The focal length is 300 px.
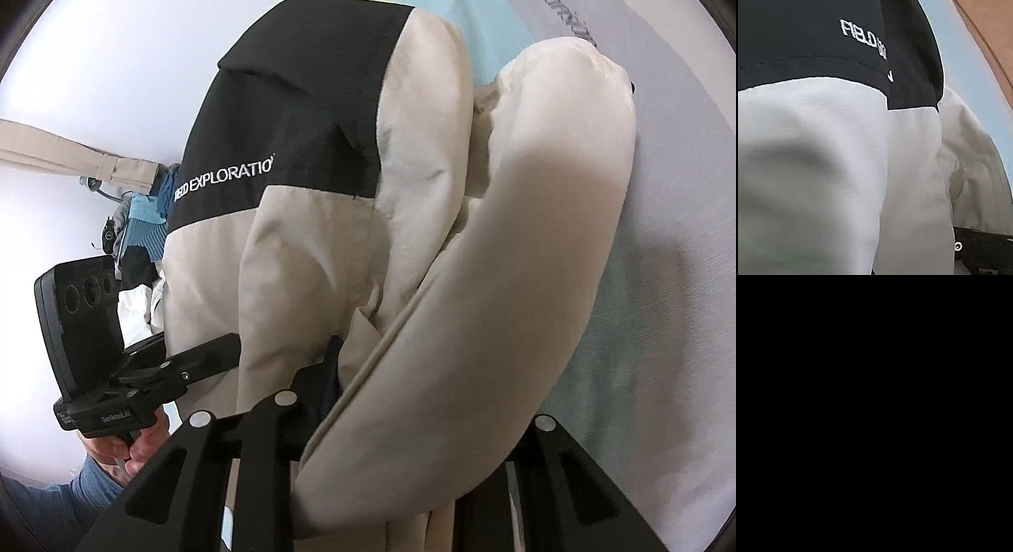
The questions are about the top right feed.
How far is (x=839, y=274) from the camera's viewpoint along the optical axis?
69 millimetres

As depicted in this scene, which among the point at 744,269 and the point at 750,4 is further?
the point at 750,4

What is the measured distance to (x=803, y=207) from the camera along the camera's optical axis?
6.9 cm

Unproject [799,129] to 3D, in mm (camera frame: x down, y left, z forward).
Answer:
(-2, 19, 73)

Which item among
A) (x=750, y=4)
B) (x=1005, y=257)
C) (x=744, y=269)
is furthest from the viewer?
(x=1005, y=257)

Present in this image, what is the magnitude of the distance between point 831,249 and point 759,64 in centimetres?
5.5

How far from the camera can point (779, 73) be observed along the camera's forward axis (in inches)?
3.23

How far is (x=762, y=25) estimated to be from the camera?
3.36 inches

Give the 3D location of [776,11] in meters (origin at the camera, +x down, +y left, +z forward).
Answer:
(-0.042, 0.028, 0.088)

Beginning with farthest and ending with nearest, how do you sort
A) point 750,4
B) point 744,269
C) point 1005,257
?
1. point 1005,257
2. point 750,4
3. point 744,269

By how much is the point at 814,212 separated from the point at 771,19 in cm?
6.1

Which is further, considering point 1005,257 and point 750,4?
point 1005,257

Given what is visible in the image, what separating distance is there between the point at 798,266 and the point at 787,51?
0.061 m

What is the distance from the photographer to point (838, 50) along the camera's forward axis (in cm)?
9.4

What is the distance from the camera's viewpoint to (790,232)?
0.221 ft

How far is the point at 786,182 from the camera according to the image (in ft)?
0.230

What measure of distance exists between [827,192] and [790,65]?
3.9 cm

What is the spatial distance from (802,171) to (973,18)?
0.737 metres

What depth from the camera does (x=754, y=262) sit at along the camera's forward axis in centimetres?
6.5

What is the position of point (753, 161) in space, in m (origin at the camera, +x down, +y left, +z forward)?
(0.005, 0.030, 0.070)

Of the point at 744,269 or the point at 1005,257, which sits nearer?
the point at 744,269

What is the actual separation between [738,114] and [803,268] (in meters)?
0.043

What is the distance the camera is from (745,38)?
83mm
